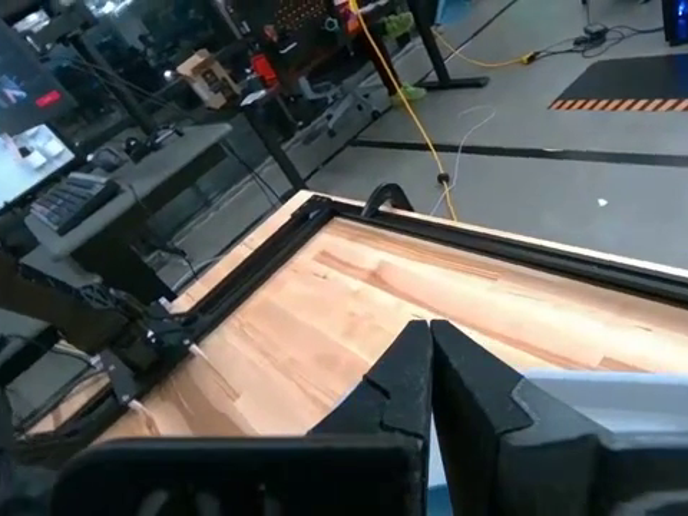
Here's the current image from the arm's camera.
Input: Based on this photo, what's the distance between the point at [374, 446] and the point at [208, 228] (cm)? A rough figure will do. Reply in plain English.
Output: I get 364 cm.
Input: Of the two, the point at [552, 30] and the point at [374, 446], which one is farther back? Reply in plain English.
Output: That would be the point at [552, 30].
Input: Which is farther away in this picture, the point at [389, 364] or the point at [641, 75]? Reply in plain English.
Output: Probably the point at [641, 75].
Input: Measure the point at [552, 30] to the point at [641, 75], straight line. Give it in cm. A rough figure will do. Reply in plain English.
Output: Straight line: 120 cm.
Input: Guess how far the point at [334, 29] is from the lens. Give it in cm. A rough figure will do. Reply in plain English.
Output: Roughly 234 cm.
Input: Depth to the point at [208, 228], please. Give it in cm. A rough figure will do. Reply in plain English.
Output: It's about 353 cm away.
Input: How far away does the point at [665, 472] sit from the point where this was shot (cm)? A rough figure will do. Reply in plain English.
Output: Somewhere near 3 cm.
